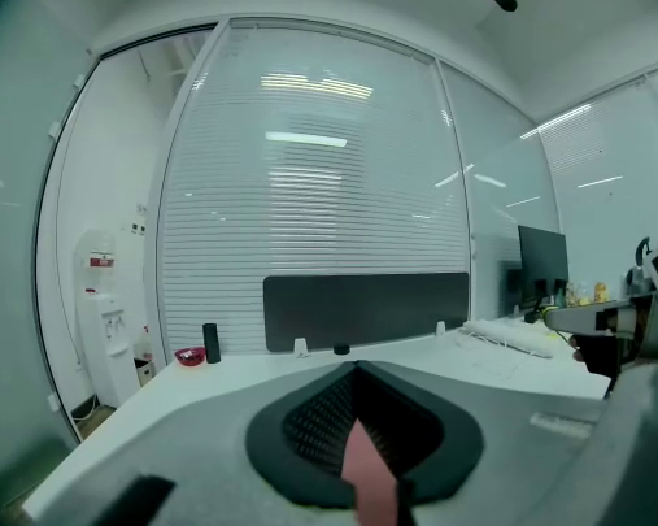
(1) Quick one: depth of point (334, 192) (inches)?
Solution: Roughly 25.6 inches.
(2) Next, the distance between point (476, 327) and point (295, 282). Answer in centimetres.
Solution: Roughly 68.3 centimetres.
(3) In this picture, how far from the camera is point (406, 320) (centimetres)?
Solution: Roughly 64.7 centimetres.
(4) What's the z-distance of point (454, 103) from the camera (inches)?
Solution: Roughly 30.7 inches.
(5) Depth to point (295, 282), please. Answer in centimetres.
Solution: Roughly 58.4 centimetres.
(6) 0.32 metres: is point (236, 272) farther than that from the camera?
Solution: Yep.
